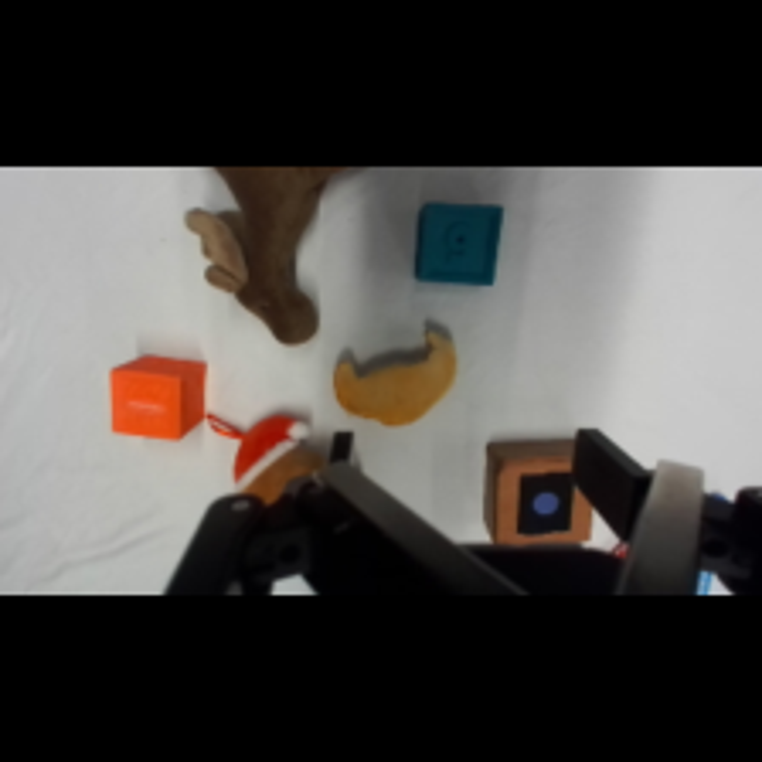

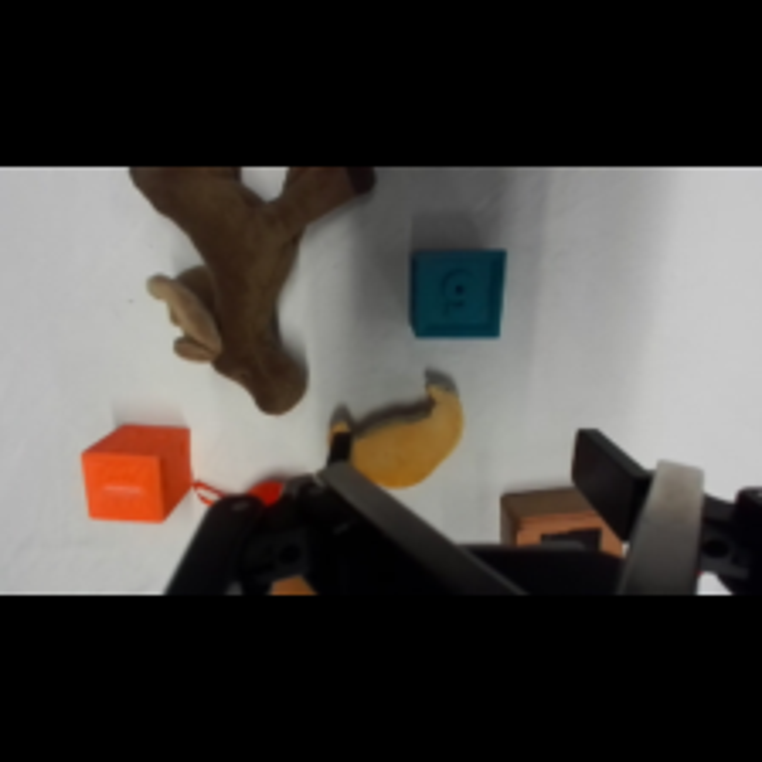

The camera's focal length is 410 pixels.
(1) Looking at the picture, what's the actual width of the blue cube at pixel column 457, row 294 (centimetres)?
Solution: 6.0 cm
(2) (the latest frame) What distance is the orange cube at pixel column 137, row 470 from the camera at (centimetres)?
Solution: 29.6 cm
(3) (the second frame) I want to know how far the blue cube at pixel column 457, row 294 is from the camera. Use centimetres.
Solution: 26.7 cm
